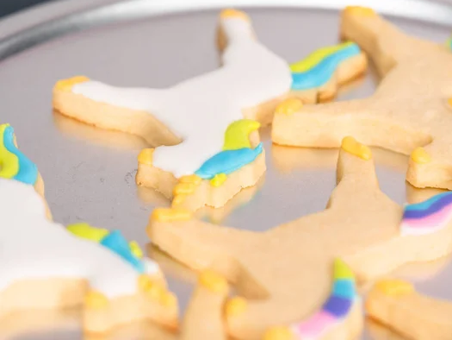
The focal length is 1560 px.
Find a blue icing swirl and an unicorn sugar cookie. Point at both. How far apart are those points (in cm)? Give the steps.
Blue icing swirl: pixel (228, 161), depth ~ 43.8 cm
Unicorn sugar cookie: pixel (208, 113), depth ~ 46.0 cm
Offset in the image plane ~ 1.6 cm
Depth offset = 46.0 - 43.8 = 2.2 cm
Total distance = sqrt(offset in the image plane**2 + depth offset**2) = sqrt(1.6**2 + 2.2**2) = 2.7 cm
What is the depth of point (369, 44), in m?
0.515
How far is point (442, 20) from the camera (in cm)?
54.0
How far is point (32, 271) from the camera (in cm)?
39.7
